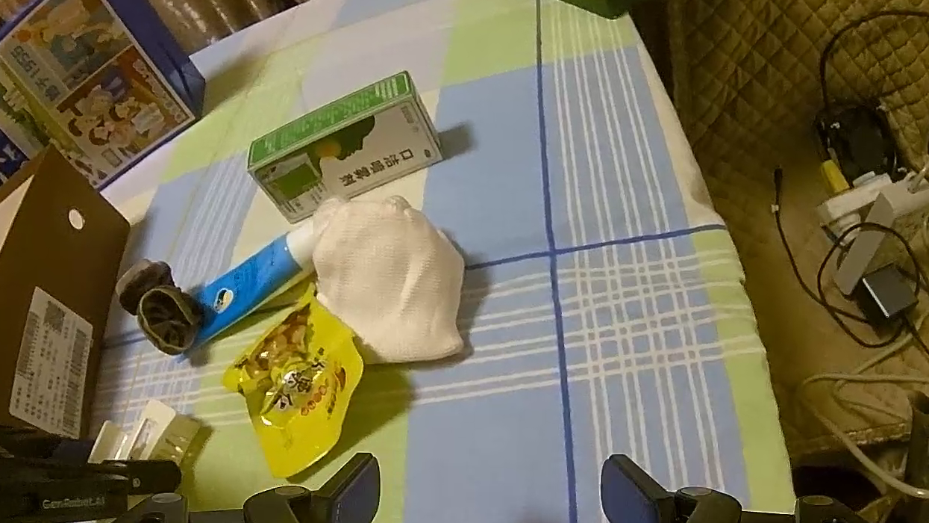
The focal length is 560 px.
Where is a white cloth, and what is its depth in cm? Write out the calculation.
Location: (389, 275)
Edges: (387, 199), (390, 362)
Apparent span = √((390 − 387)² + (362 − 199)²) = 163 px
Real span ≈ 7.8 cm
Depth = focal length × real span ÷ apparent span = 560 × 7.8 ÷ 163 = 26.8 cm
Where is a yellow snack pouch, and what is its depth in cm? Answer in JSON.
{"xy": [298, 379], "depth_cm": 27.2}
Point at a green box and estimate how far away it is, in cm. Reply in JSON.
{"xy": [373, 137], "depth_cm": 31.8}
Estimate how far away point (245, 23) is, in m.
1.36
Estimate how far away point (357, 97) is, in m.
0.31
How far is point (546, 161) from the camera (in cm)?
32.0
